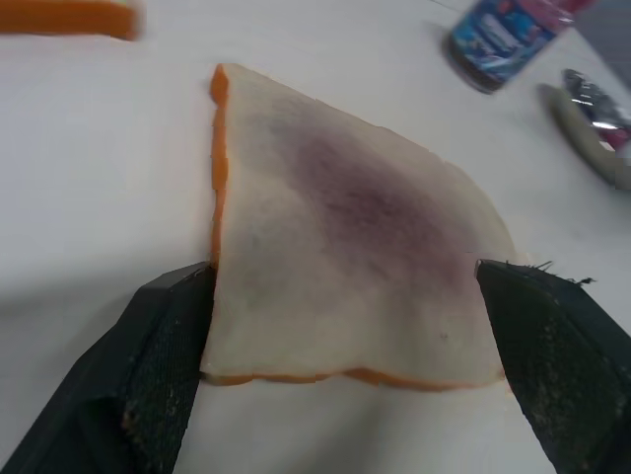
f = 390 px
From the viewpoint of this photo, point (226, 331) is 8.9 cm away.
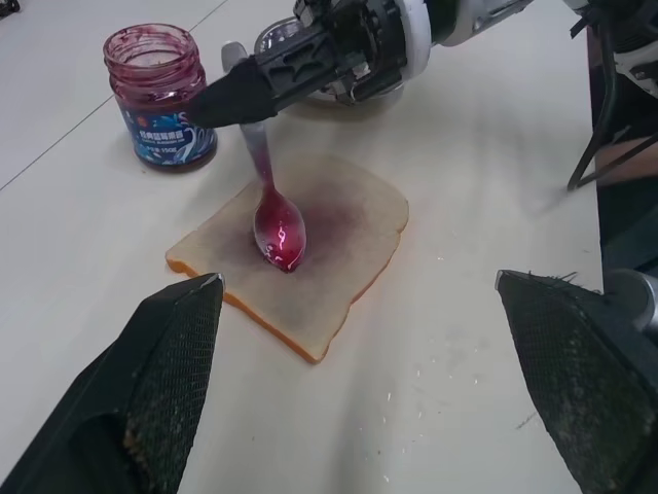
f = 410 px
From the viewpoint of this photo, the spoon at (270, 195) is 24.0 cm away.
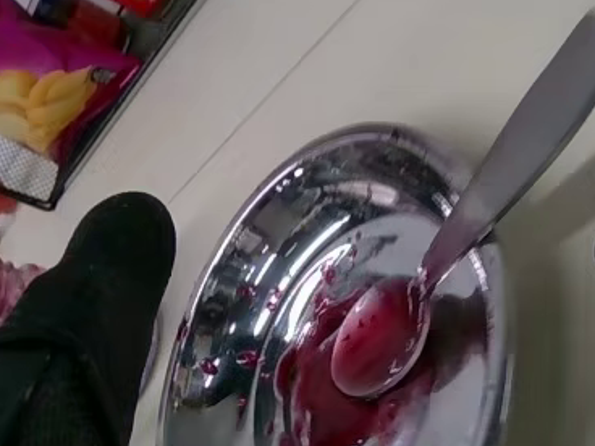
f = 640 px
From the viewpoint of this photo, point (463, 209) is 14.9 cm away.
